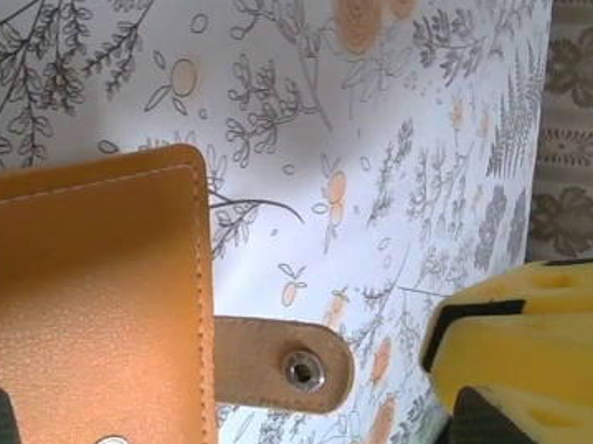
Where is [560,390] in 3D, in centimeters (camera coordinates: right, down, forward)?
(4.0, 2.6, 10.6)

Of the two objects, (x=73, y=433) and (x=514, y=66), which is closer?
(x=73, y=433)

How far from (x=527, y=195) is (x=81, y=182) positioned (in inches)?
19.62

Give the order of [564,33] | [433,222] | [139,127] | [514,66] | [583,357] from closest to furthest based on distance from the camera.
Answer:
[583,357] < [139,127] < [433,222] < [514,66] < [564,33]

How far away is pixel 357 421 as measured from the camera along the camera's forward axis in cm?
29.0

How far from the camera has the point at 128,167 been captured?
10.5cm

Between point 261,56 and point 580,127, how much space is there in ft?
1.587

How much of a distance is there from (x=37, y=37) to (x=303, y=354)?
0.249 ft

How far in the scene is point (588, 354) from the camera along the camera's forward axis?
0.104m

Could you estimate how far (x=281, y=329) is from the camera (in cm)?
12.3

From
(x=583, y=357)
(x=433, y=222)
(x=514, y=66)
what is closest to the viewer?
(x=583, y=357)

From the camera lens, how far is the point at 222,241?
6.85 inches

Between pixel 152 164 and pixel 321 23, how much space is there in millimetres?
110

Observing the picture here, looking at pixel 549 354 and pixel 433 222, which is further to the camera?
pixel 433 222

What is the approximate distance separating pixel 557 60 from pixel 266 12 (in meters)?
0.474

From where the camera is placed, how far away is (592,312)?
0.395 ft

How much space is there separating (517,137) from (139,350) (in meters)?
0.417

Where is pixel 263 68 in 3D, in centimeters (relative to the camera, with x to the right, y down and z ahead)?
(-0.9, -4.3, 17.7)

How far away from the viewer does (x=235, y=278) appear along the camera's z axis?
0.601 ft

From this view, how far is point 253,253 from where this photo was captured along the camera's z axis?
0.623ft

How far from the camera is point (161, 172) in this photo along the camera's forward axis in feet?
0.362

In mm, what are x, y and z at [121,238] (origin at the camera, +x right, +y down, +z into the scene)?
(-29, 3, 106)

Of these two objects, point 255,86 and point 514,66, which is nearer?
point 255,86
